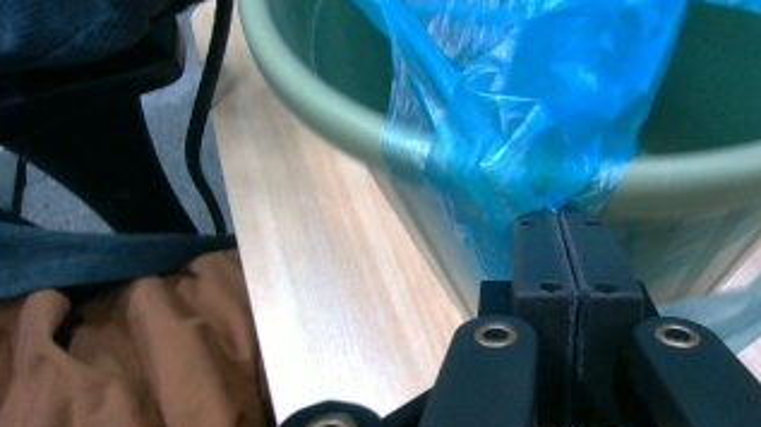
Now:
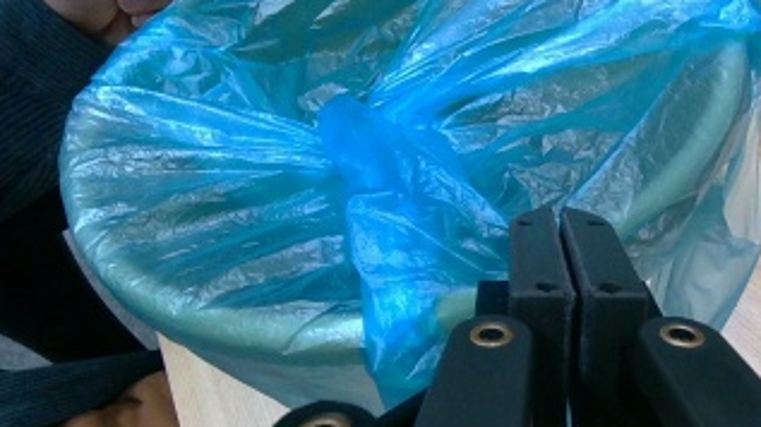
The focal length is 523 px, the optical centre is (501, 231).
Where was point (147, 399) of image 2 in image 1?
[206, 275]
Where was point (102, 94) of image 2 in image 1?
out of view
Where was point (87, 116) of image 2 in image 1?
out of view
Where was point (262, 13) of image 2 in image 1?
out of view
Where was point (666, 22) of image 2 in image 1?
out of view
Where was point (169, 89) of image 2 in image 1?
out of view
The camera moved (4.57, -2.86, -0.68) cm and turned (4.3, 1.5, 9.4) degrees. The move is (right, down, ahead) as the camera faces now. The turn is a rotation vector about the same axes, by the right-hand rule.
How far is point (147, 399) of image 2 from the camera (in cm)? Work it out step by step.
Match in image 1: (206, 275)
Lens distortion: small
With the camera's turn undone = (206, 275) rotated by (-4.3, -1.5, -9.4) degrees = (199, 366)
Shift in x = 199 − 147 = 52 px
Pixels from centre = 199 − 501 = -302 px
Depth = (focal length × move right − pixels from centre × move ahead) / shift = (523 × 4.57 − (-302) × (-0.68)) / 52 = (2390.11 − 205.36) / 52 = 2184.75 / 52 = 42.0 cm
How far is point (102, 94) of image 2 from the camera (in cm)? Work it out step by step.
Match in image 1: out of view, so can't triangulate
Depth ≈ 16.3 cm
